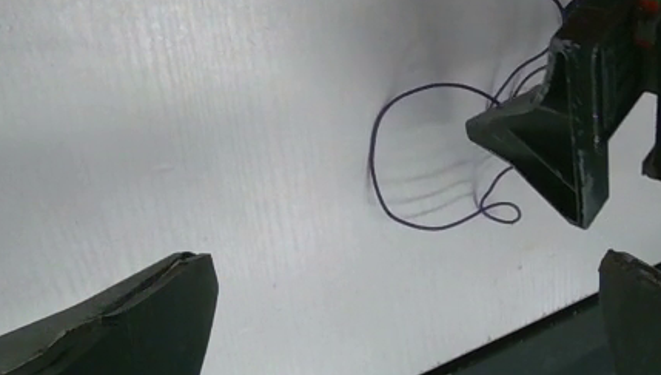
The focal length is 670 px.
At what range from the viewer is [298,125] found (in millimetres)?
308

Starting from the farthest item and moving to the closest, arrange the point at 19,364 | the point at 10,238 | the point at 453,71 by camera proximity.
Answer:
the point at 453,71 > the point at 10,238 > the point at 19,364

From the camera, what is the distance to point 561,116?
0.255 metres

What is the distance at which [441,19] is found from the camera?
0.328m

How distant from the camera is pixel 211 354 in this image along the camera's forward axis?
12.47 inches

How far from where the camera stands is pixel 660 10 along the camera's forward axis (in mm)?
211

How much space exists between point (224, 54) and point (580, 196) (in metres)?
0.158

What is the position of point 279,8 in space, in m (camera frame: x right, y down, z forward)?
(-0.021, -0.077, 0.291)

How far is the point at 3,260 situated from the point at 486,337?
0.843 ft

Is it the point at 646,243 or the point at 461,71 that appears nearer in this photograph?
the point at 461,71

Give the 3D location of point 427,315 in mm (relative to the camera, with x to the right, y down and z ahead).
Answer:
(54, 71, 370)

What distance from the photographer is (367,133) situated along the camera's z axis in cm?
32.5

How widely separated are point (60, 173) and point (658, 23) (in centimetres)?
22.5

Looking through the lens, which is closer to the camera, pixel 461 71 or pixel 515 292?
pixel 461 71

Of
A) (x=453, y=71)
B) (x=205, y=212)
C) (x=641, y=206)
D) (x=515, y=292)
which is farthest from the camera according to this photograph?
(x=641, y=206)

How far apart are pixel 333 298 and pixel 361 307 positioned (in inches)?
0.70

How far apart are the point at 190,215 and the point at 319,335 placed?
9.4 centimetres

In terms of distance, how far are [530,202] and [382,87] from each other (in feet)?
0.414

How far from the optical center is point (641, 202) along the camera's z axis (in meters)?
0.432

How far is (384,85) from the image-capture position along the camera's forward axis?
323 mm

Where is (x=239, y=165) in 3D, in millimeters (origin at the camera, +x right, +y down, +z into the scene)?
(-39, -10, 301)

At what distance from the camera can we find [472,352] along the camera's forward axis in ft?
1.302

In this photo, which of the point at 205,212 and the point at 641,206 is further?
the point at 641,206
